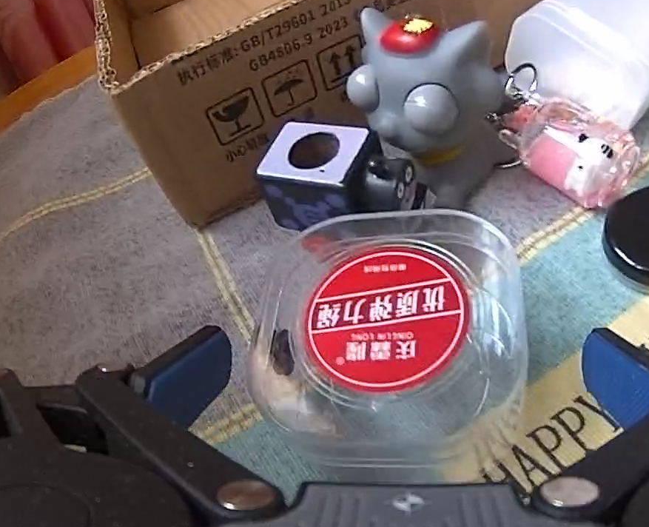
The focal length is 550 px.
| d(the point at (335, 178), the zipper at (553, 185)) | not in the image |
| Euclidean distance the point at (373, 155) to the point at (439, 62) | 37 mm |
| estimated depth of the black cube toy | 168 mm |
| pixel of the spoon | no spoon in view |
| est. distance the point at (110, 166) to the point at (298, 524) | 258 mm |
| depth at the checked blanket at (44, 223) | 260 mm |
